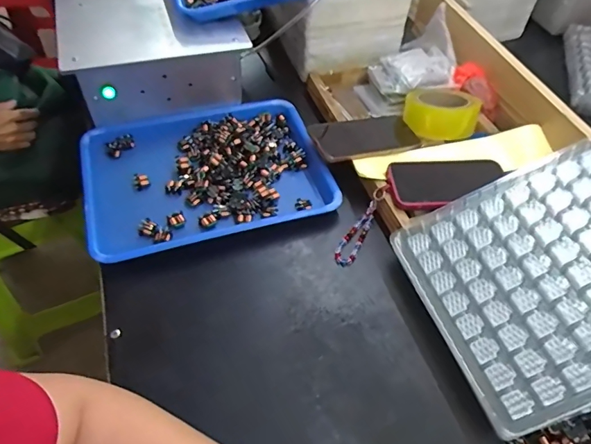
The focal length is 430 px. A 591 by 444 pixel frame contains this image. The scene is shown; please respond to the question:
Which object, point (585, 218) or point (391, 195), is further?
point (391, 195)

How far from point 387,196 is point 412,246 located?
9.4 centimetres

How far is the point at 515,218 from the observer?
507 millimetres

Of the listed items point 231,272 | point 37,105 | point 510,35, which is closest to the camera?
point 231,272

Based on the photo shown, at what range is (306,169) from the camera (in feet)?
2.198

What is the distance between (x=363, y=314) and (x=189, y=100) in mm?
422

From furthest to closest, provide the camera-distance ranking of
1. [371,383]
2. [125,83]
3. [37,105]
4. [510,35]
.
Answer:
[510,35], [37,105], [125,83], [371,383]

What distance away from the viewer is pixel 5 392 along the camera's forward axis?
0.303 metres

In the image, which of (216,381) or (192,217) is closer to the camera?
(216,381)

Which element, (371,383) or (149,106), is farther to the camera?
(149,106)

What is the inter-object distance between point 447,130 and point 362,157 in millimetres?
149

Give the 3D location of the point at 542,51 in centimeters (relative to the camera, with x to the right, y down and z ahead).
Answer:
(53.0, -36.5, 93.2)

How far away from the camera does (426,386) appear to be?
47.5cm

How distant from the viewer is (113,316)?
0.499 m

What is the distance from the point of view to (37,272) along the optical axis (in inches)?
53.07

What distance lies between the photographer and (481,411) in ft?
1.494

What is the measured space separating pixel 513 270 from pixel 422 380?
0.157 meters

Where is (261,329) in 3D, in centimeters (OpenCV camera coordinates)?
(-4.0, 12.6, 51.0)

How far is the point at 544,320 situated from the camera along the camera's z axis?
445 millimetres

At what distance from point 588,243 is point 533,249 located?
0.054 m

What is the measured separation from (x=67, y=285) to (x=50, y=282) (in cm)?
5.1

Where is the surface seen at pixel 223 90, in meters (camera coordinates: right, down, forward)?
(-0.113, -0.207, 0.685)

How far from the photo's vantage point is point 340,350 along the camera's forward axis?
1.631 feet
